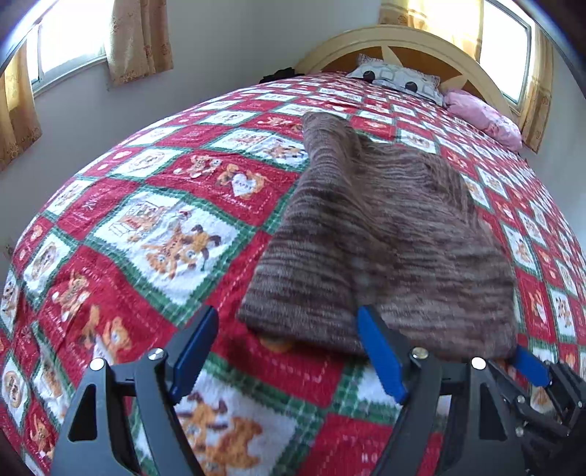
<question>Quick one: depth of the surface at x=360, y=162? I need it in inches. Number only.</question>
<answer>8.2</answer>
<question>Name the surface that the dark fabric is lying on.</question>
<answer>A bed with a patterned cover</answer>
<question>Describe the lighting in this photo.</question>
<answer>Daylight from bright windows</answer>
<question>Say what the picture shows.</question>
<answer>A dark greyish-brown piece of fabric lies on a bed with a red, green and white patterned cover, with black gripper fingers in the foreground and pillows by a curved wooden headboard.</answer>
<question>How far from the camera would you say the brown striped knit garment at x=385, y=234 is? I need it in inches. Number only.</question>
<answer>5.4</answer>
